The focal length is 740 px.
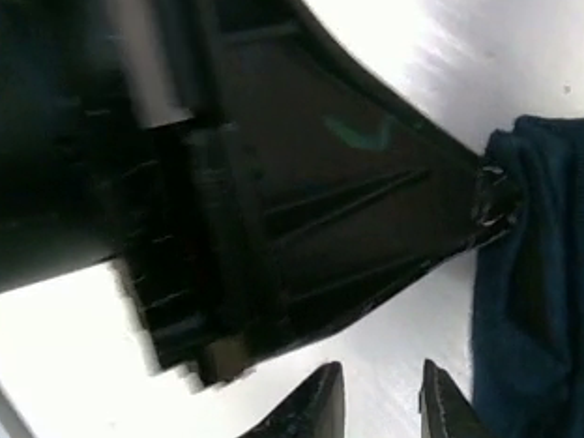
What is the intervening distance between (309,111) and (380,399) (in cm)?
11.3

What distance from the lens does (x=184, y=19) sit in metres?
0.127

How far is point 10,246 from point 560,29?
144mm

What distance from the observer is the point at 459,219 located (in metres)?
0.177

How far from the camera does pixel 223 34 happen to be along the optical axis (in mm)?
138

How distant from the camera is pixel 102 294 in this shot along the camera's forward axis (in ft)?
1.049

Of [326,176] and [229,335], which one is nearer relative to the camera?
[229,335]

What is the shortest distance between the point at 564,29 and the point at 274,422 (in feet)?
0.451

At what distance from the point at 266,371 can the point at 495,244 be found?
106 millimetres

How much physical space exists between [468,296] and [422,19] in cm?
8.3

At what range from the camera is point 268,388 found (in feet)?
0.857

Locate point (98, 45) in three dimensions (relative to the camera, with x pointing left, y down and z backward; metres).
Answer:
(0.029, -0.026, -0.122)

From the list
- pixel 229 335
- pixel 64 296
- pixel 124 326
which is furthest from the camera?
pixel 64 296

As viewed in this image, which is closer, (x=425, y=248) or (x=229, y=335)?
(x=229, y=335)

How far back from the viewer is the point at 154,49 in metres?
0.127

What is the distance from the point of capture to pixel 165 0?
0.126m

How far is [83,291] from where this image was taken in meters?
0.328

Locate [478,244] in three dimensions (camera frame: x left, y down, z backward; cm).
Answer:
(-4.7, 0.6, -18.2)

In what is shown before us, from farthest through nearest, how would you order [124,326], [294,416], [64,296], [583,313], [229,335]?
[64,296] → [124,326] → [583,313] → [229,335] → [294,416]

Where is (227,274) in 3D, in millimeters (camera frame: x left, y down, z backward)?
(11, 10, -135)

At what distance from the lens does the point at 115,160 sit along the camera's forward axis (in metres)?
0.126

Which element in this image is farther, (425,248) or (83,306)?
(83,306)
